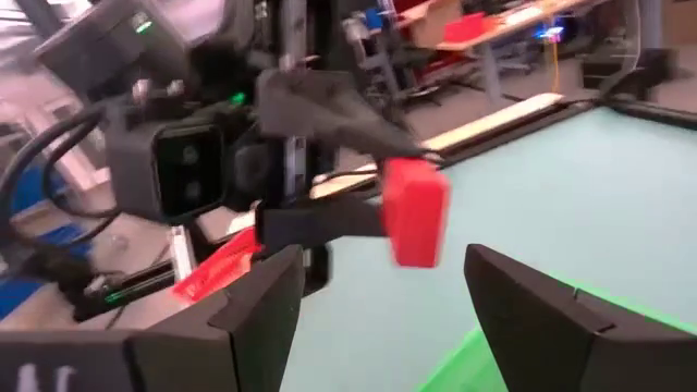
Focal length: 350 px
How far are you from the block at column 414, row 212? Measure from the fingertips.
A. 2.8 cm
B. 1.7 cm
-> B. 1.7 cm
